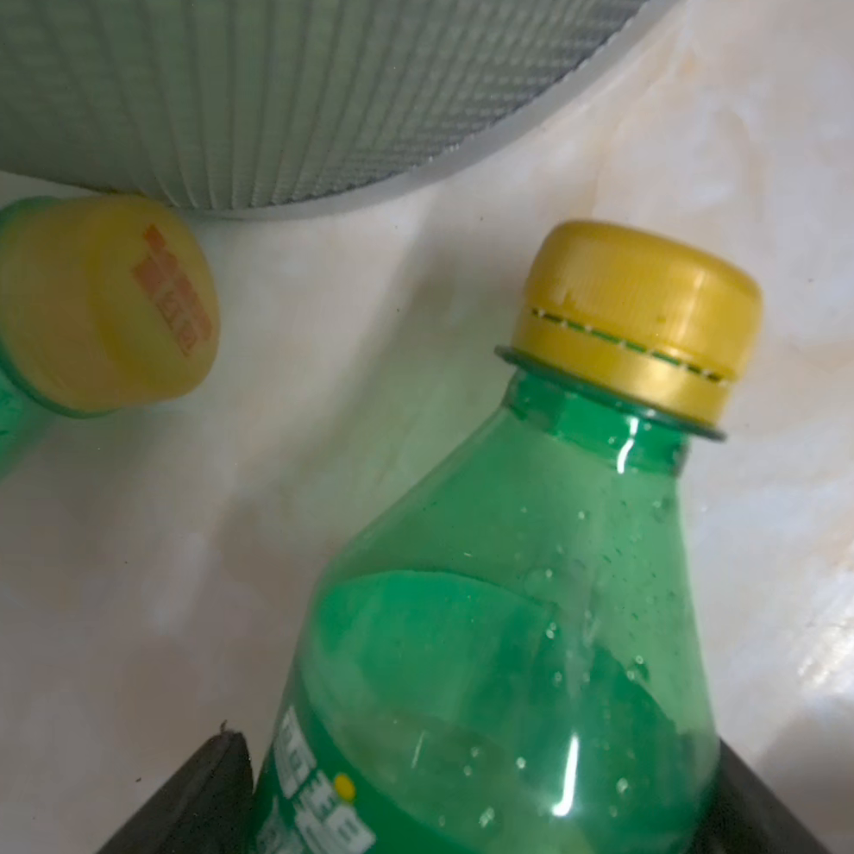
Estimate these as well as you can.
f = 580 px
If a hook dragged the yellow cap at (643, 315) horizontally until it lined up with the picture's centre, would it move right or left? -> left
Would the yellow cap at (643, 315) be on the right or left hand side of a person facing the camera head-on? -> left
